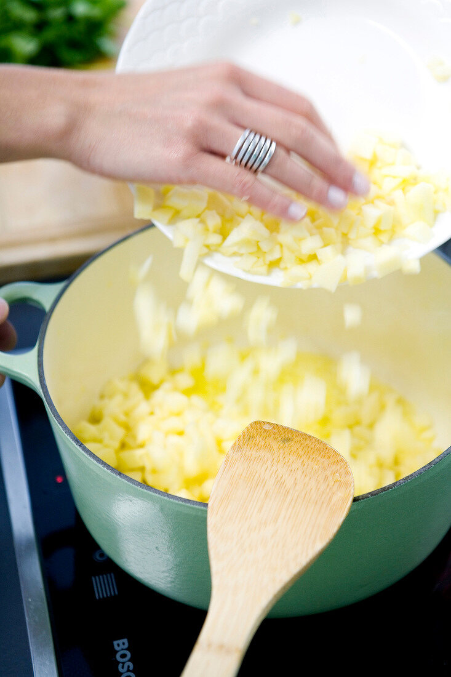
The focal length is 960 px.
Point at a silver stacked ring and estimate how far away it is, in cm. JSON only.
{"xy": [251, 151], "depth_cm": 40.7}
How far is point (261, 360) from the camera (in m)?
0.53
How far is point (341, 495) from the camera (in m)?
0.36
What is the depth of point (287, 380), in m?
0.53
